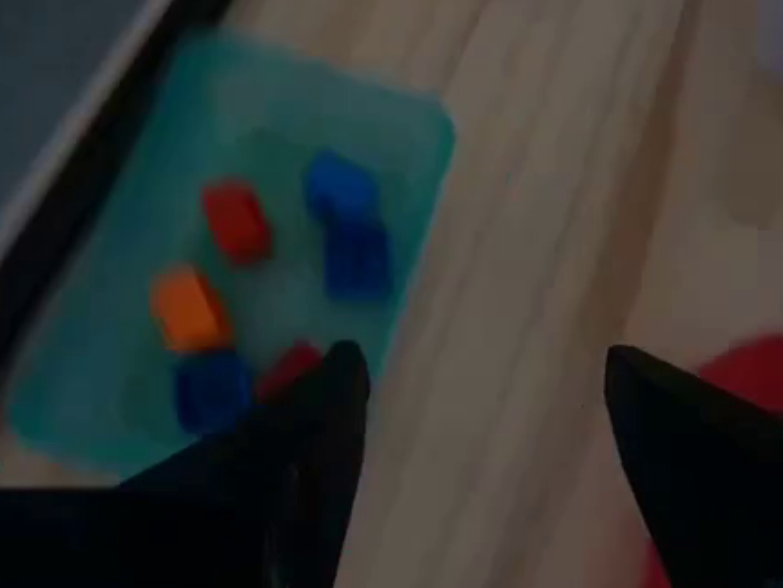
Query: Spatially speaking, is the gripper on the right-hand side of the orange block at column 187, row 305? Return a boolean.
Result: True
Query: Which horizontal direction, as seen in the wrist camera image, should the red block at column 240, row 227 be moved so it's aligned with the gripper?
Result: Right.
